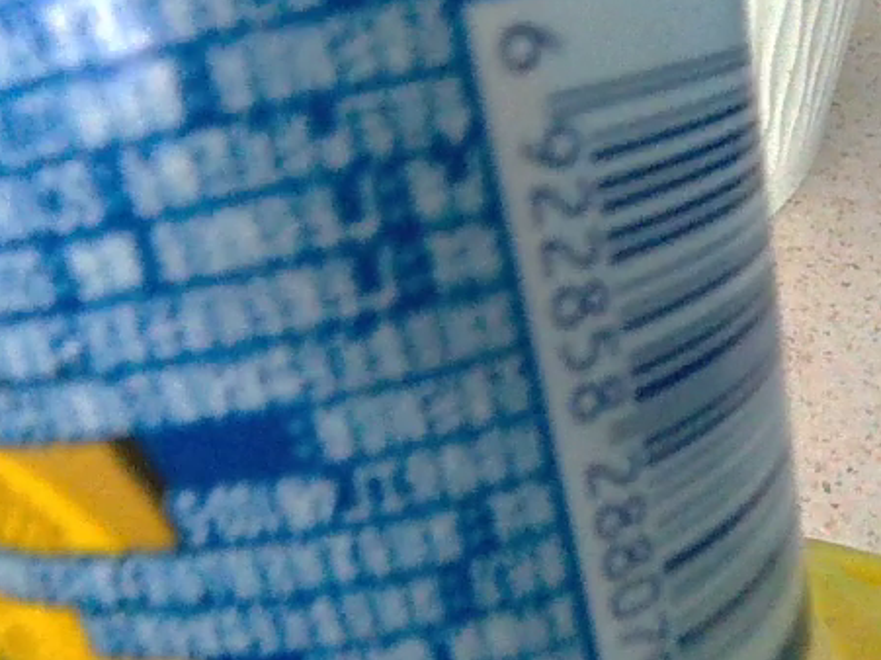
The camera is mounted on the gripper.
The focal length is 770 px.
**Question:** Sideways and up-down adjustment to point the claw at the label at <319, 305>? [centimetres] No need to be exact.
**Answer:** left by 1 cm, then up by 5 cm

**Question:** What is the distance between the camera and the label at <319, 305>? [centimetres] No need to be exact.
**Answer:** 5 cm

